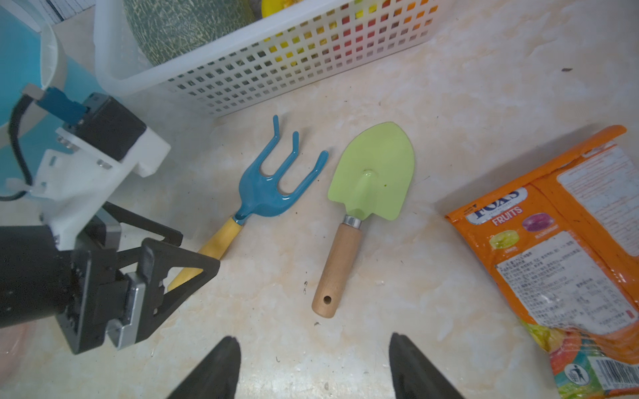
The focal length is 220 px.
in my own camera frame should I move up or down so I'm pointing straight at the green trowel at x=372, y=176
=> up
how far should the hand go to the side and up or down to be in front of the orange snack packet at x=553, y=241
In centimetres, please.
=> right 16.4 cm, then up 0.1 cm
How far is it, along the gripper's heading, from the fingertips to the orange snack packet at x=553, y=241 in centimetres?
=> 6.8 cm
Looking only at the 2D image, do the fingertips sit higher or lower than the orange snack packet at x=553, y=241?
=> lower
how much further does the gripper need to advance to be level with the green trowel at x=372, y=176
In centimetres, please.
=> 14.0 cm
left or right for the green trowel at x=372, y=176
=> right
